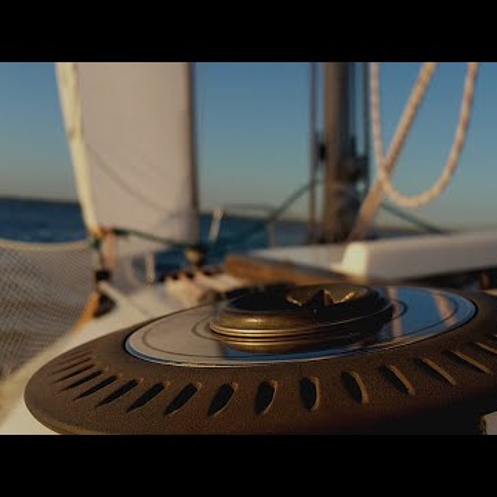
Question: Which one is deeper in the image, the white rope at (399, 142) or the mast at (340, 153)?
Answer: The mast is further.

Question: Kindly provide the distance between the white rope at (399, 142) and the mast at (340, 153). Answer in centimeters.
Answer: Around 93.9 cm, point to point.

